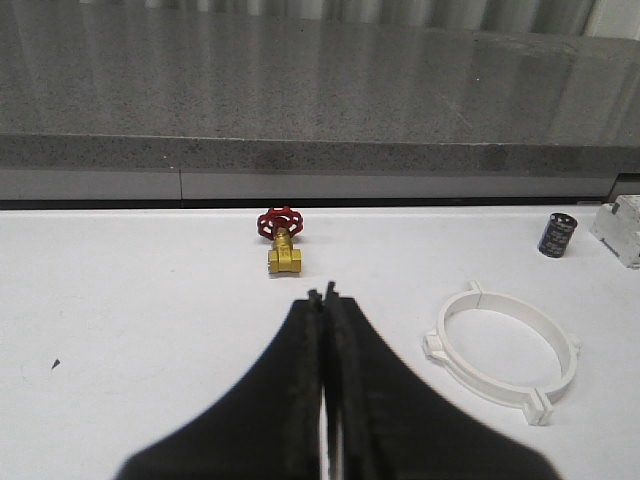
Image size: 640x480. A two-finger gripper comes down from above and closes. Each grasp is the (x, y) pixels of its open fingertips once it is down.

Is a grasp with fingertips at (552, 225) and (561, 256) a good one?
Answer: Yes

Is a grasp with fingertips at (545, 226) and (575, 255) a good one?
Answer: Yes

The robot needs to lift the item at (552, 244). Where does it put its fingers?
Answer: [[532, 230], [576, 253]]

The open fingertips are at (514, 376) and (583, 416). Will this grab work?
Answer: Yes

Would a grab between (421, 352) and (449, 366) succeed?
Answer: No

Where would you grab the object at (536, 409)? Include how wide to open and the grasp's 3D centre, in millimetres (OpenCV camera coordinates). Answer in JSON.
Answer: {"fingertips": [[432, 306], [460, 322]], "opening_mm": 31, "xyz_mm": [123, 95, 484]}

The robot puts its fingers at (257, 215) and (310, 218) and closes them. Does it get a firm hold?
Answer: No

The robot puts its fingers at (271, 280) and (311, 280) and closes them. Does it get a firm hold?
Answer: No

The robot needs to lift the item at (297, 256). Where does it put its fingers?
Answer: [[263, 243], [300, 245]]

